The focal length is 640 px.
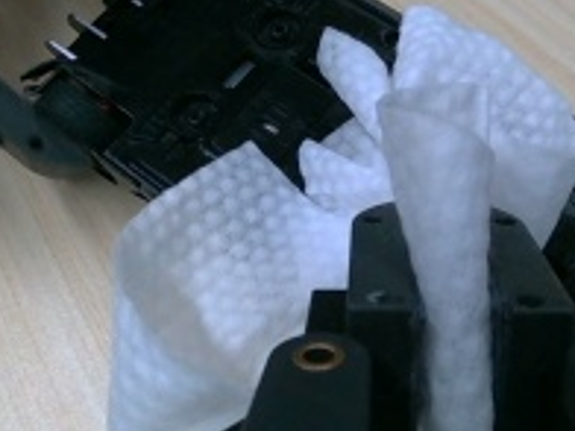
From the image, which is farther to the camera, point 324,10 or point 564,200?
point 324,10

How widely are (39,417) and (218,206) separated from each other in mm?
74

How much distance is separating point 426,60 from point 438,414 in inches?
2.12

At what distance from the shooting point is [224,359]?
0.098 meters

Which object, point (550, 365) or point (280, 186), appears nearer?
point (550, 365)

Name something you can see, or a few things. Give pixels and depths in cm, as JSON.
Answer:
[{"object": "white wipe", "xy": [233, 282], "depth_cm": 9.9}]

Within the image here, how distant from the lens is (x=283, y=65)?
137 millimetres

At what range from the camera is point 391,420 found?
75 mm

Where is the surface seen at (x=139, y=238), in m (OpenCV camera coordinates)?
(-0.022, 0.003, 0.098)

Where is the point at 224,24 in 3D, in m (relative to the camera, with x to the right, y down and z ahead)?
(-0.013, -0.042, 0.143)

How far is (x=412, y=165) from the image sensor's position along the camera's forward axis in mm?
86

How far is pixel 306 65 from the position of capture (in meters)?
0.133

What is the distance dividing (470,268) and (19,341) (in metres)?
0.114

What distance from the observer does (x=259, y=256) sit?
0.328 feet

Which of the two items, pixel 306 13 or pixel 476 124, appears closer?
pixel 476 124

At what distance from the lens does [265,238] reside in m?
0.101

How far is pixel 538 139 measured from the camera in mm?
98

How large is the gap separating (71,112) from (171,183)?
0.027 metres
